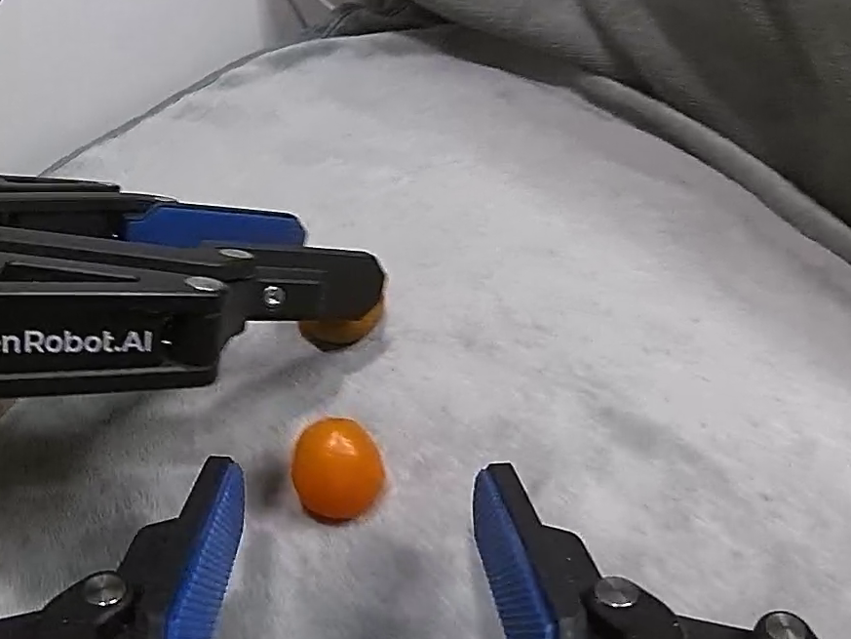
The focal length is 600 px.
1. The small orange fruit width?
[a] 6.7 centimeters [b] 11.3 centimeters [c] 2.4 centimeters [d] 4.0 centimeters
c
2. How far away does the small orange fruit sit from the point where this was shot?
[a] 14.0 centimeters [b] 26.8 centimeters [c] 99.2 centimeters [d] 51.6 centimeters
a
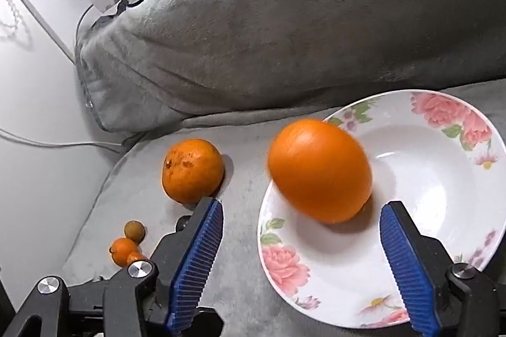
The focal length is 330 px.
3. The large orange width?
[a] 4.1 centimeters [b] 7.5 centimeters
b
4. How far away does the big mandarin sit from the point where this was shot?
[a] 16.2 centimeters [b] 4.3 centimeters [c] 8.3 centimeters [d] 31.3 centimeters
d
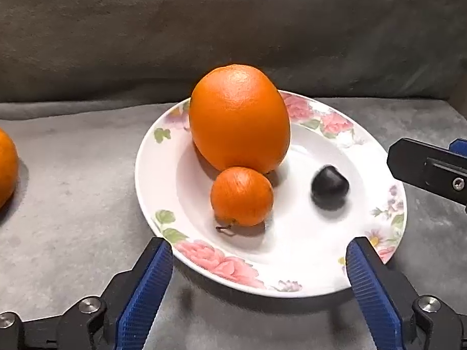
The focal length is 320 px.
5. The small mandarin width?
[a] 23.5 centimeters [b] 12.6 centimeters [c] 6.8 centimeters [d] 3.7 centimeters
d
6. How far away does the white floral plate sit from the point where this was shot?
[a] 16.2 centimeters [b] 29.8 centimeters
a
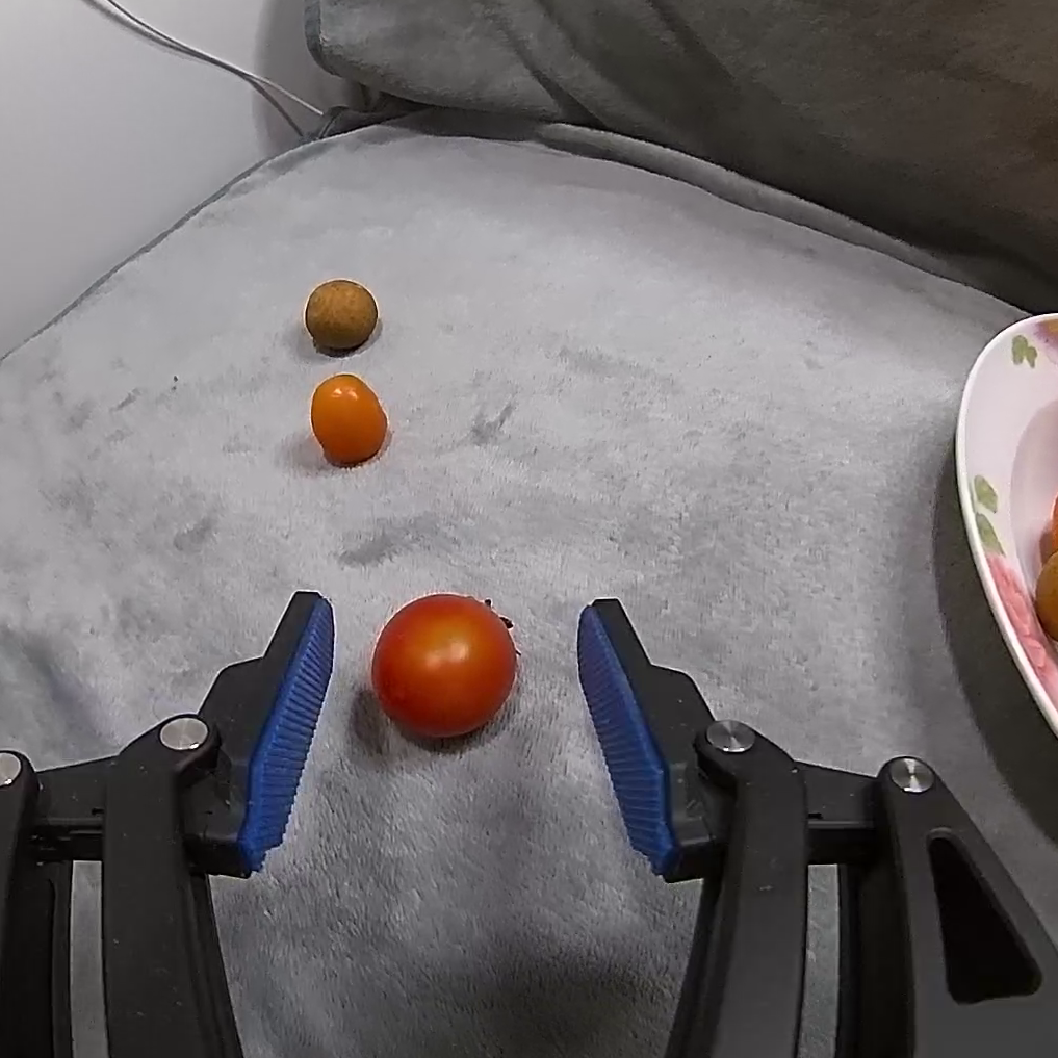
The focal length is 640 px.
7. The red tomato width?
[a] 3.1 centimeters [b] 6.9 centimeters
a
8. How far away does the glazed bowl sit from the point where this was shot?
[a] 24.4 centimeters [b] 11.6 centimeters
b
